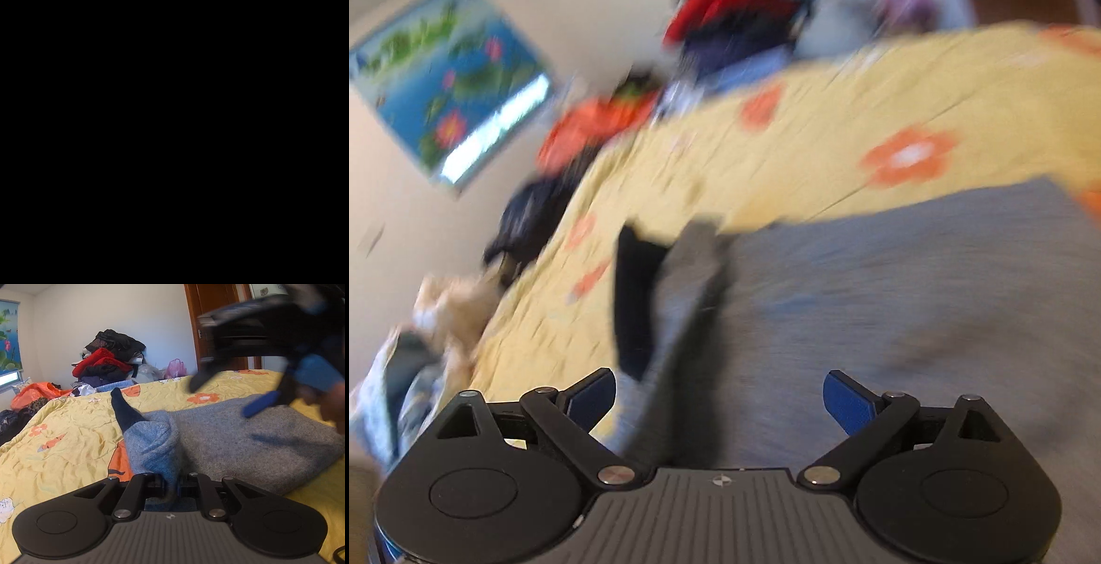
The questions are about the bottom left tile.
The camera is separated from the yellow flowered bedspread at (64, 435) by 0.4 m.
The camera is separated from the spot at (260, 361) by 1.3 m.
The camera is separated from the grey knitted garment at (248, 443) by 0.2 m.
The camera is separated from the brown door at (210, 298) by 1.9 m.
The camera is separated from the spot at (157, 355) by 2.3 m.
